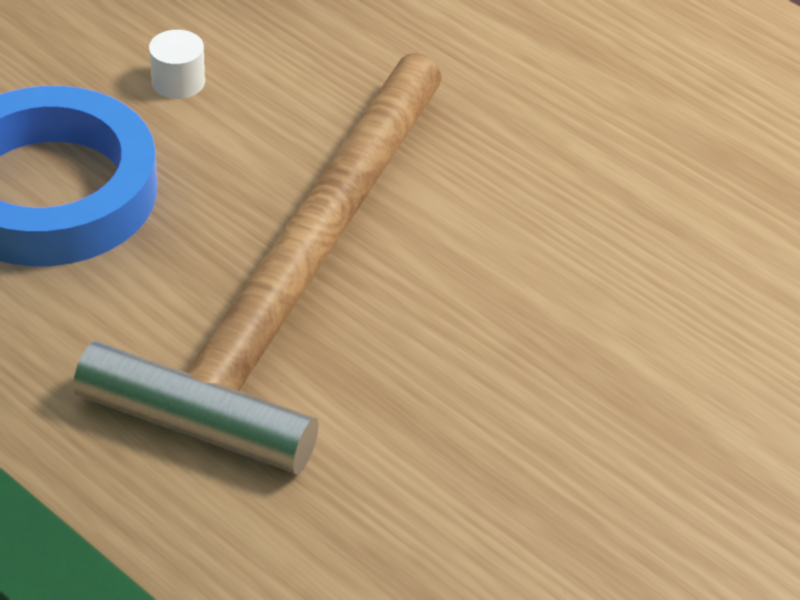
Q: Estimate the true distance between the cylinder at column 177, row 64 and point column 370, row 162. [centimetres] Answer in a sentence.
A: The cylinder at column 177, row 64 and point column 370, row 162 are 12.5 centimetres apart.
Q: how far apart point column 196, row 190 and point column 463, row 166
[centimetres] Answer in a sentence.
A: A string stretched from point column 196, row 190 to point column 463, row 166 would measure 13.9 centimetres.
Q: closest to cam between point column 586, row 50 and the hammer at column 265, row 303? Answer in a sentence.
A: Looking at point column 586, row 50 and the hammer at column 265, row 303, what sits nearer the lens is the hammer at column 265, row 303.
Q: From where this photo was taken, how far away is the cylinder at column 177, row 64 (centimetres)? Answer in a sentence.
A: The range from the camera to the cylinder at column 177, row 64 is 107.8 centimetres.
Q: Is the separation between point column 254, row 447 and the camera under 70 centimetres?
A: No.
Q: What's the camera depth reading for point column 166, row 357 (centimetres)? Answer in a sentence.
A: Relative to the camera, point column 166, row 357 sits at a depth of 96.3 centimetres.
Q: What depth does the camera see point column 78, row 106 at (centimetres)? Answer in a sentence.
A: The distance from the camera to point column 78, row 106 is 105.0 centimetres.
